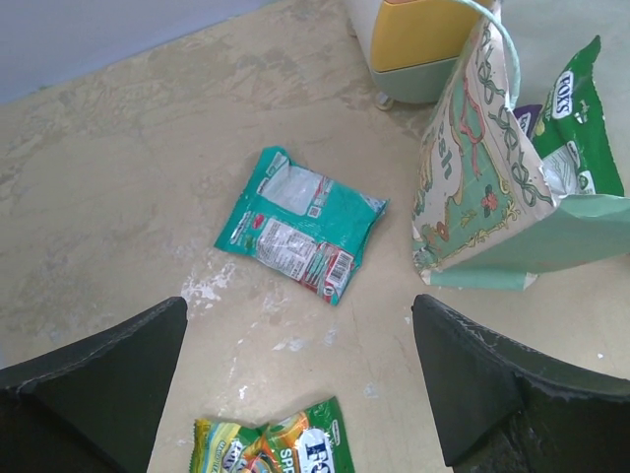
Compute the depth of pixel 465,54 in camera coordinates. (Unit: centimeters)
Depth: 29.3 cm.
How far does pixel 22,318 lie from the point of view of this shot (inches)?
Maybe 16.5 in.
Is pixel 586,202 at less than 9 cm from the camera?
No
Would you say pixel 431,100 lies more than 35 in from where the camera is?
No
